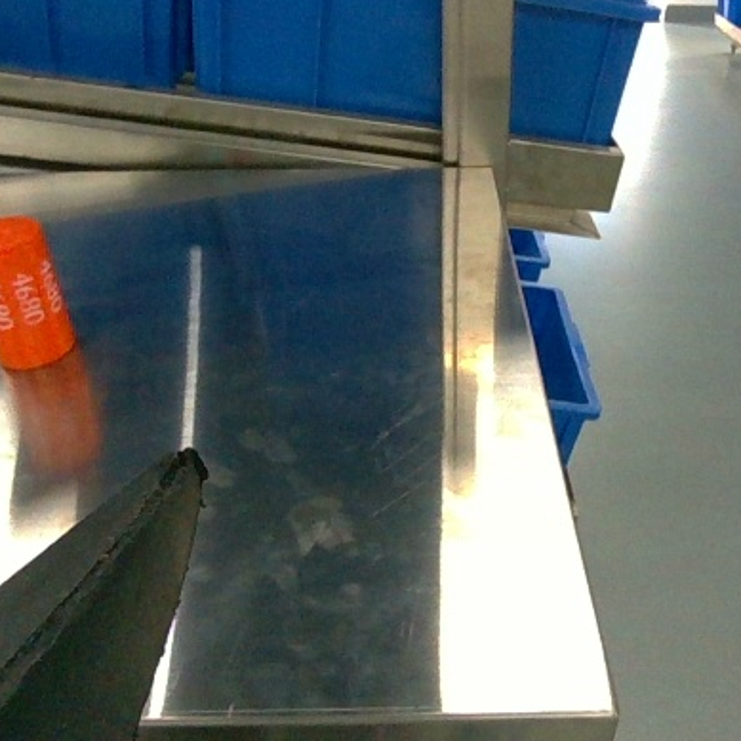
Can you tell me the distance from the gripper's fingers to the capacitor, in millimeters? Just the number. 429
